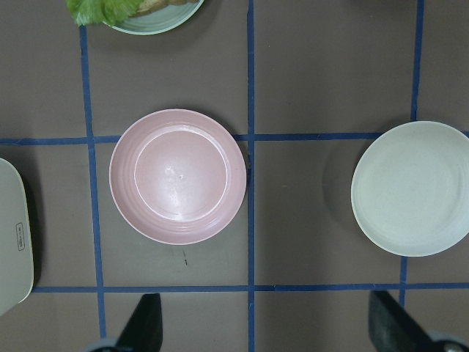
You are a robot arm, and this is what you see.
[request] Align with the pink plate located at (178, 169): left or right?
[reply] left
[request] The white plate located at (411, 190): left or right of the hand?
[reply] right
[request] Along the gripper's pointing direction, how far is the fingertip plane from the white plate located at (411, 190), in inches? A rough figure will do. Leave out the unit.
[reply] 14
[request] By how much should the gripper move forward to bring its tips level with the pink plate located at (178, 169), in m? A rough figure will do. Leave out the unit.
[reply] 0.37
